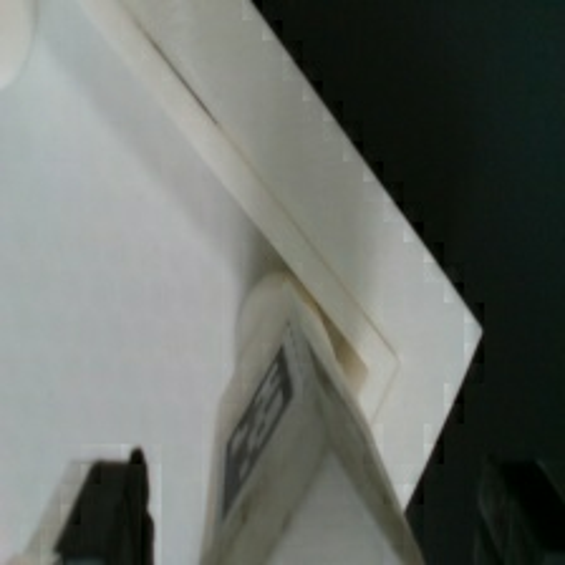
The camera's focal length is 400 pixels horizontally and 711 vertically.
Work out which of point x=440, y=334 and point x=248, y=392 is closer to the camera.
Answer:
point x=248, y=392
Work out which of point x=225, y=81 and point x=208, y=266 is closer to the camera.
Answer:
point x=225, y=81
Work out which of point x=440, y=293 and point x=437, y=513 is closer to the camera.
Answer:
point x=440, y=293
Based on this photo, what's the distance between point x=440, y=293 and point x=437, y=513? Give it in centimeters. Leave out the unit.
Answer:
7.0
